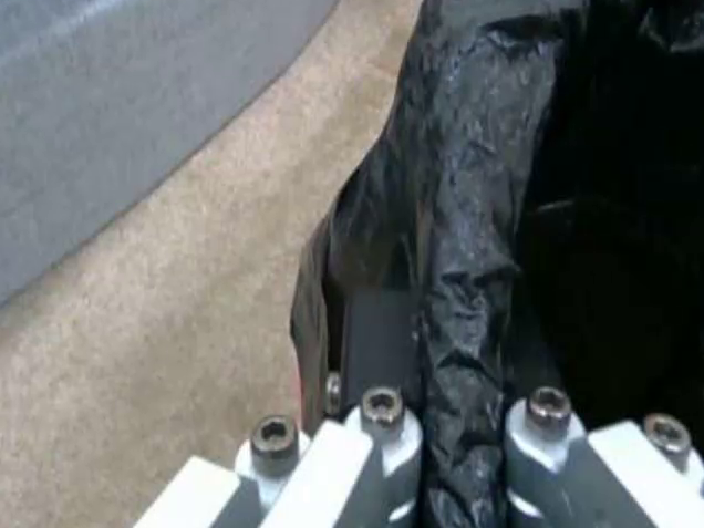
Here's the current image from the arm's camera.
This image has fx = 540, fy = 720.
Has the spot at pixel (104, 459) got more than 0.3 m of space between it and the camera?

yep

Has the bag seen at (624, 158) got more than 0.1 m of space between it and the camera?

yep

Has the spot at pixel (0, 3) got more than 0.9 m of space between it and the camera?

nope

